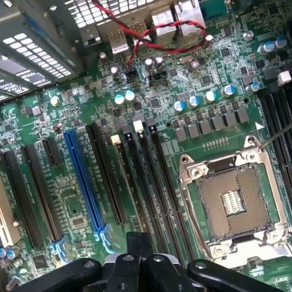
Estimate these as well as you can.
[INFO] width (the CPU socket seen at (232, 201)): 7.8 cm
